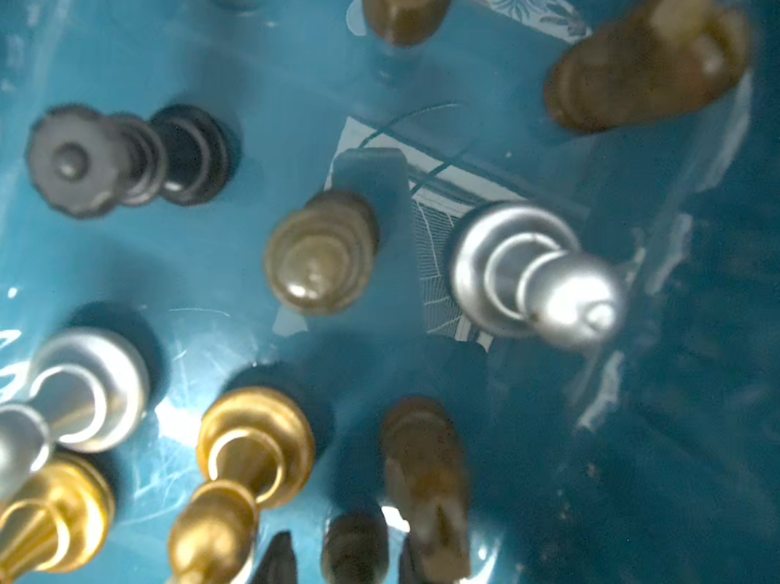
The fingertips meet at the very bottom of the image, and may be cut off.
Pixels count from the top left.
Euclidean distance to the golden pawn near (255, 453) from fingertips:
1 inch.
